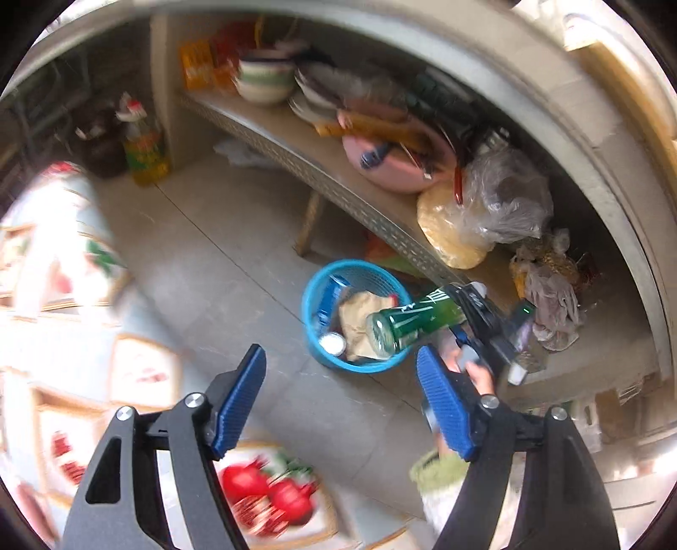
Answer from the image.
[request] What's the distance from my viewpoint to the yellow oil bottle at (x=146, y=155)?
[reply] 61.1 cm
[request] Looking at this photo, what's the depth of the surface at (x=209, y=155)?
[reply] 84.7 cm
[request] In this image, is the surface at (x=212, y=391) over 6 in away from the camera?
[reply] no
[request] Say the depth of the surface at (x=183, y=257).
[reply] 66.8 cm
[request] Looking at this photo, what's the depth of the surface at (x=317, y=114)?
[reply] 48.3 cm
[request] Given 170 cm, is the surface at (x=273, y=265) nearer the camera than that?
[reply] yes
